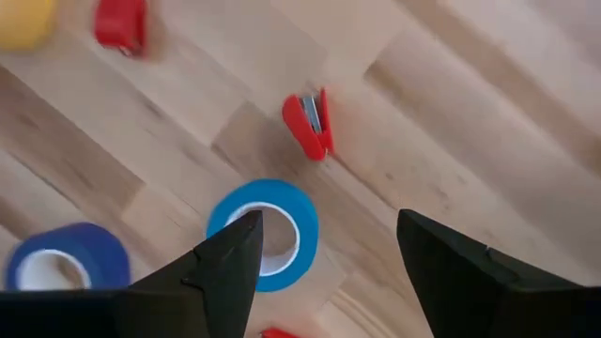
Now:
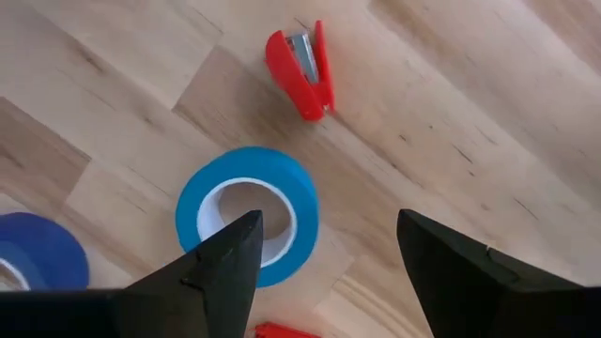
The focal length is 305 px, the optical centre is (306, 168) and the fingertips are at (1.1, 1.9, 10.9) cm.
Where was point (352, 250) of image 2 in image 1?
[346, 267]
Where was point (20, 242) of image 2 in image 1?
[85, 246]
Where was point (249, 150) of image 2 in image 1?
[266, 182]
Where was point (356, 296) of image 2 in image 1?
[349, 308]
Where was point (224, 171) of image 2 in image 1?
[246, 197]
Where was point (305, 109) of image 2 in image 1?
[311, 151]
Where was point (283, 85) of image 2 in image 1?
[294, 133]
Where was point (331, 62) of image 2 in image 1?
[331, 117]
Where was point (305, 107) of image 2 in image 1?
[311, 150]
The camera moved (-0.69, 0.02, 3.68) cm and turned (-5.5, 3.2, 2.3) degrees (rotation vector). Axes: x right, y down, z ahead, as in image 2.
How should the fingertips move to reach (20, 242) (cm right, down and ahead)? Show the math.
In image 1: (85, 246)
Lens distortion: small
Without the rotation = (85, 246) rotated by (5.5, -3.2, -2.3) degrees = (66, 227)
Disparity in x = 66 − 20 = 46 px
Pixels from centre = 66 − 306 = -240 px
Depth = (focal length × move right − pixels from centre × move ahead) / disparity = (305 × (-0.69) − (-240) × 3.68) / 46 = (-210.45 − (-883.2)) / 46 = 672.75 / 46 = 14.6 cm
Right of the camera ≈ -13.9 cm
Down from the camera ≈ 3.6 cm
Offset = (right, down, depth) − fingertips = (-13.9, 3.6, 14.6) − (1.1, 1.9, 10.9) = (-15.0, 1.7, 3.7) cm
Would closing now pinch that exact spot? no
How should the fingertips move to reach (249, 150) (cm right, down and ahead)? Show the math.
In image 1: (266, 182)
Lens distortion: small
Without the rotation = (266, 182) rotated by (5.5, -3.2, -2.3) degrees = (249, 155)
Disparity in y = 155 − 150 = 5 px, too small to triangulate
Depth by eye ≈ 13.1 cm
Right of the camera = (x − centre x) × depth / focal length = (249 − 306) × 13.1 / 305 = -2.4 cm
Down from the camera = (y − centre y) × depth / focal length = (150 − 168) × 13.1 / 305 = -0.8 cm
Offset = (right, down, depth) − fingertips = (-2.4, -0.8, 13.1) − (1.1, 1.9, 10.9) = (-3.5, -2.7, 2.2) cm
Would closing now pinch that exact spot? no
